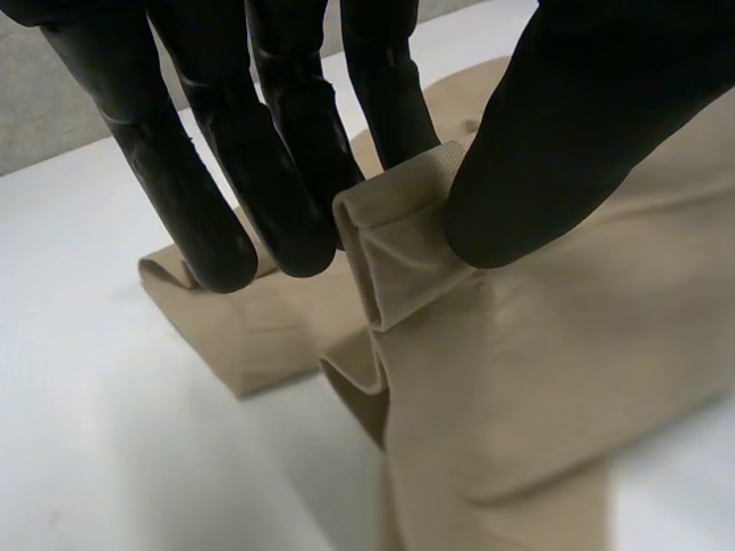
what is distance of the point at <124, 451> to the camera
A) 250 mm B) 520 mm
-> A
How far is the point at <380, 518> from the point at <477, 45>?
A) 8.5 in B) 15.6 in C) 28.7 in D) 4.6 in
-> C
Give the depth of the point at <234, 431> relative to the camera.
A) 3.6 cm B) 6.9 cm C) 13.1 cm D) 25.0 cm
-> D
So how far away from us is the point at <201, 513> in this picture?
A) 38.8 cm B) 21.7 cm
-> B
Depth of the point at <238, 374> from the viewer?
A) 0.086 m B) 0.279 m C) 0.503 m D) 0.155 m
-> B
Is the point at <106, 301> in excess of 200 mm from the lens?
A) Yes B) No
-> A
